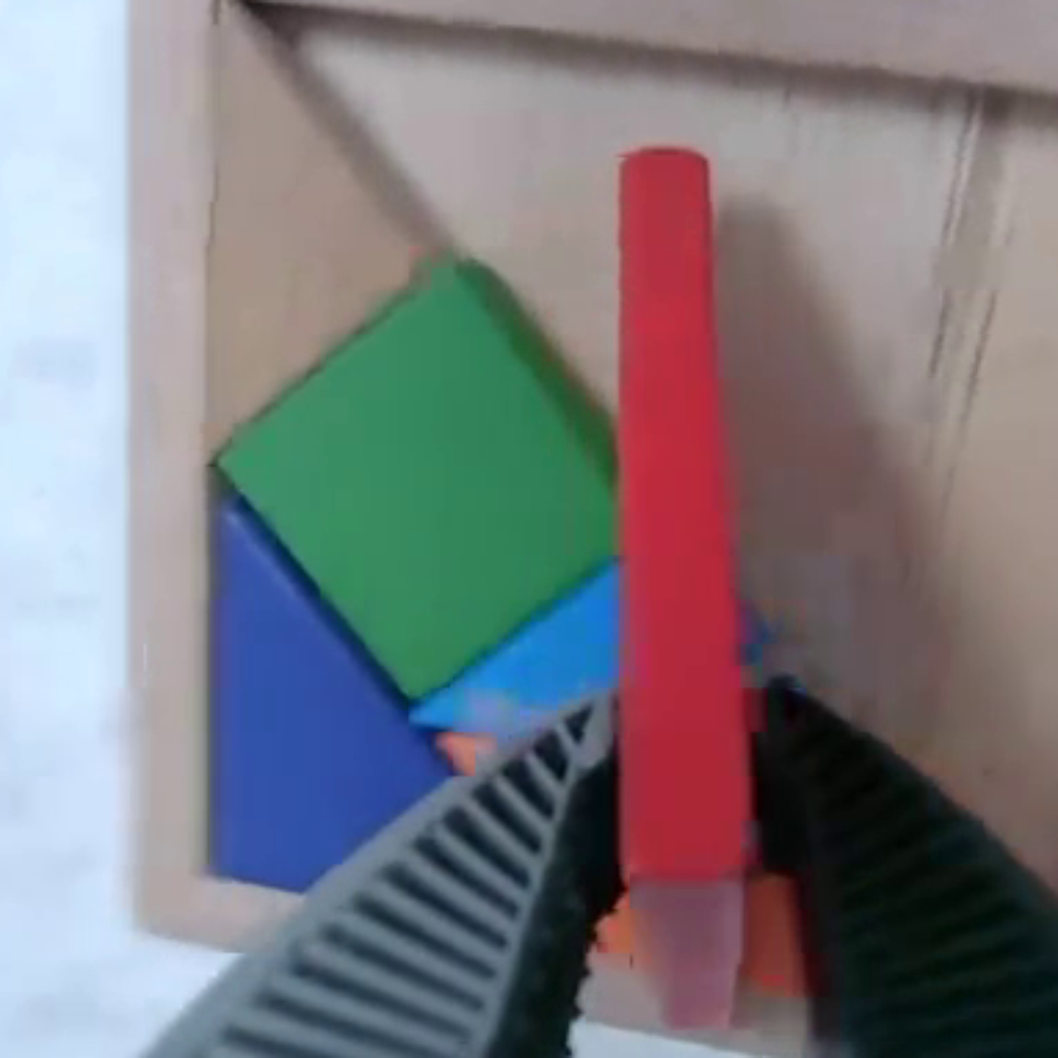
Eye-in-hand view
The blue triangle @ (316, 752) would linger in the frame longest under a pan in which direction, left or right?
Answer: left
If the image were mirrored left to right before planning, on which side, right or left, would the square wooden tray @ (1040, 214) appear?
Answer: left
